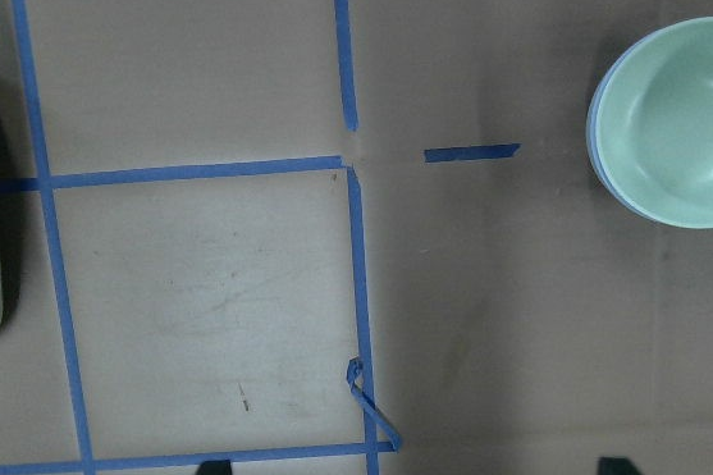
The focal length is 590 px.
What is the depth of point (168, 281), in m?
0.471
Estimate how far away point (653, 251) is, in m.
0.474
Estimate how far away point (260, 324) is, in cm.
47.8
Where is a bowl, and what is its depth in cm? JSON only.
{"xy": [682, 115], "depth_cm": 44.6}
